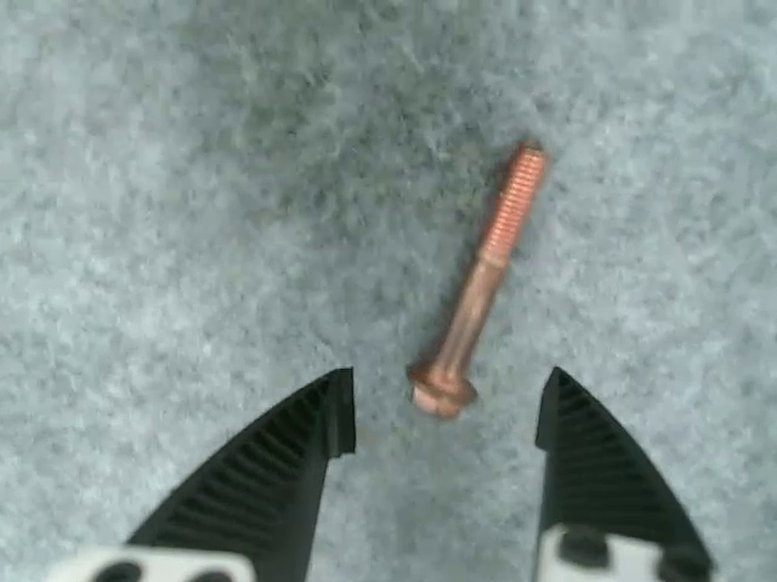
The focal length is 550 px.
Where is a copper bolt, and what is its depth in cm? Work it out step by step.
Position in the image: (476, 287)
Edges: (431, 414), (514, 151)
Apparent size = √((514 − 431)² + (414 − 151)²) = 276 px
Actual size ≈ 7.4 cm
Depth = focal length × actual size / apparent size = 550 × 7.4 / 276 = 14.7 cm
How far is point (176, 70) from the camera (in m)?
0.139
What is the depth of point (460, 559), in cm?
18.8
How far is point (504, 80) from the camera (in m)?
0.139
